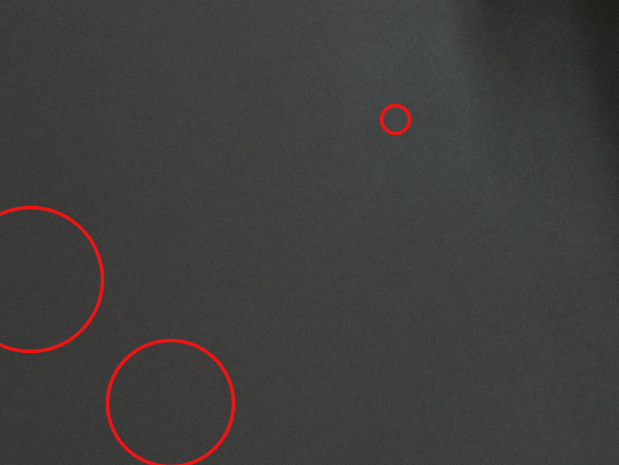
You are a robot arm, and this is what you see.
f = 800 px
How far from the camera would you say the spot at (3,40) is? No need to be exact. 11 in
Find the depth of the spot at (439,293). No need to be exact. 9 in
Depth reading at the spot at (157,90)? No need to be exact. 10 in
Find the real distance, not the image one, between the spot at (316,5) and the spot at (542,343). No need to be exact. 5 in
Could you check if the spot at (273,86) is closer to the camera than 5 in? No
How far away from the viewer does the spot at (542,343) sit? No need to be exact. 9 in
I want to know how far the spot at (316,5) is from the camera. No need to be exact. 9 in
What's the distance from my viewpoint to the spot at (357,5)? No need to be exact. 9 in
